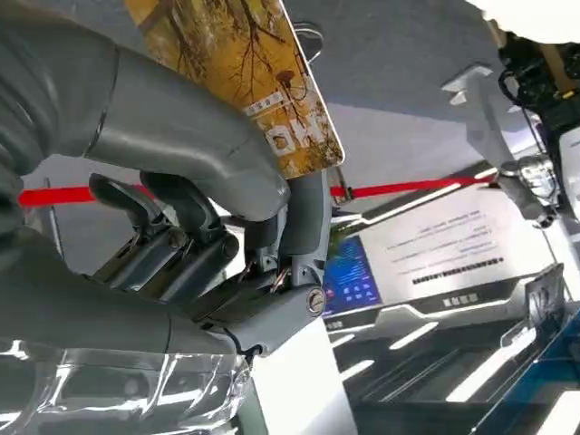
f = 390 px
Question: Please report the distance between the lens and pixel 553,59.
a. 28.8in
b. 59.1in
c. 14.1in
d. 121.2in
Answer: b

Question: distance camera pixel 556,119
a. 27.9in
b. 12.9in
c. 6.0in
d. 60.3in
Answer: d

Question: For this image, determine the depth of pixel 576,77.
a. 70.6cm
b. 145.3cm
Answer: b

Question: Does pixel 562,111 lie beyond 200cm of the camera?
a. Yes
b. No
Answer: b

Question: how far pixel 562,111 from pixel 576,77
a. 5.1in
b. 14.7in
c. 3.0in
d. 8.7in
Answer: a

